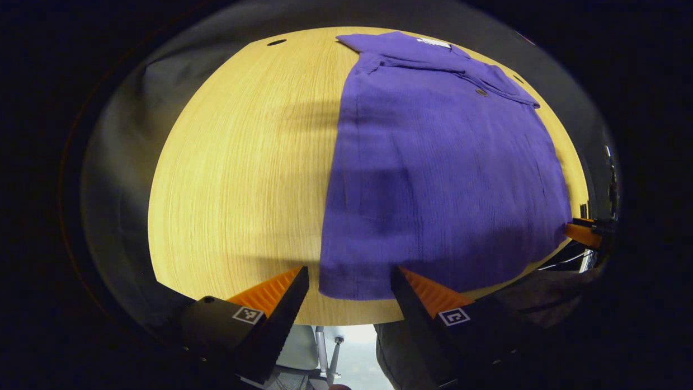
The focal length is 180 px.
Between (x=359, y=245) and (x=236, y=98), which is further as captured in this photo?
(x=236, y=98)

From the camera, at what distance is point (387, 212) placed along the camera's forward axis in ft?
0.492

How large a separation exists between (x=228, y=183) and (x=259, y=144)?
0.062m

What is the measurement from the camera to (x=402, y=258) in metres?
0.138

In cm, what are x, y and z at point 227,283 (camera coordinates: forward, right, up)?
(14.1, -13.2, -10.8)

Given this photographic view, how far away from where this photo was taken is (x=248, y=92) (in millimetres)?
216

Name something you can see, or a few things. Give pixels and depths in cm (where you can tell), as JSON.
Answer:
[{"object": "purple button-up garment", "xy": [440, 179]}, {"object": "wooden table", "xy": [239, 179], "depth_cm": 17.2}]

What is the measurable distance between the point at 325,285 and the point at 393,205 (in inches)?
3.94

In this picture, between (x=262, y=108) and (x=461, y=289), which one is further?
(x=262, y=108)

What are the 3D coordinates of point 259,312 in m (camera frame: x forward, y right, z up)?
(0.063, -0.044, -0.066)

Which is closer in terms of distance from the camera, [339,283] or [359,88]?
[339,283]

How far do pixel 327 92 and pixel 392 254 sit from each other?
0.230 m

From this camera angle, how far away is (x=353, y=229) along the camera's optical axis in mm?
147

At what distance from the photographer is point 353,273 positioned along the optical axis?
13.8cm

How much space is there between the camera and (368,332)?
65.9 centimetres

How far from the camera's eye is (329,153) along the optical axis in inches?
6.84

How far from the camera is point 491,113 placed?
0.570ft

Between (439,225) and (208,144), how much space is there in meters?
0.311
